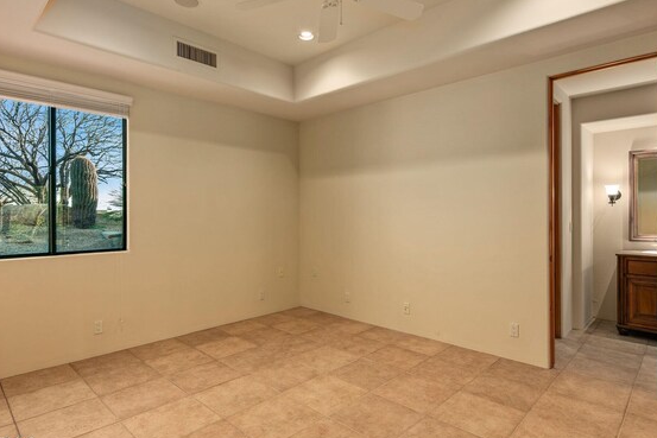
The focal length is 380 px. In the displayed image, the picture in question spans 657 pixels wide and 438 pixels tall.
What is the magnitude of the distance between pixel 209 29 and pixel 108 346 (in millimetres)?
3170

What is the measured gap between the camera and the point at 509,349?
3.52 m

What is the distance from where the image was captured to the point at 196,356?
3636 millimetres

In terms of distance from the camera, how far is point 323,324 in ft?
15.2

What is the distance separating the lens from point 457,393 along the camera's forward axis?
2.87 m

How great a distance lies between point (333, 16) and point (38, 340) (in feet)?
11.6

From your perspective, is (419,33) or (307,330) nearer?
(419,33)

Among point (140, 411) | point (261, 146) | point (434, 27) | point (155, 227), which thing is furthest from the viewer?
point (261, 146)

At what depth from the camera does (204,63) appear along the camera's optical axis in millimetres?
3673

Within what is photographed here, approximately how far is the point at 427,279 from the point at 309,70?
8.66 feet

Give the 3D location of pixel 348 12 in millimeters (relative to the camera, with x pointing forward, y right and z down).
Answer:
(3285, 174, -1784)

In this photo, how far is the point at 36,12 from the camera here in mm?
2486

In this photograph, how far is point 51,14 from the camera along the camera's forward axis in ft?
9.03

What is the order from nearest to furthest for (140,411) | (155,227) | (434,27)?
(140,411), (434,27), (155,227)

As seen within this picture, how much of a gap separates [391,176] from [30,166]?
11.4 ft

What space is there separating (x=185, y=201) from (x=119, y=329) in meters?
1.44

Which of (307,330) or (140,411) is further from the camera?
(307,330)

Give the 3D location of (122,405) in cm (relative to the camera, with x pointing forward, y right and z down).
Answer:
(272, -144, 130)

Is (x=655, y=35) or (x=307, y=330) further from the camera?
(x=307, y=330)

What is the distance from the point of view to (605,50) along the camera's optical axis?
118 inches

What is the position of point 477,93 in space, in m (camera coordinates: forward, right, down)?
(3.68, 1.43, -1.21)

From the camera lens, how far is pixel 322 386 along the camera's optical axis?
9.88 feet

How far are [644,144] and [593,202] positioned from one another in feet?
2.82
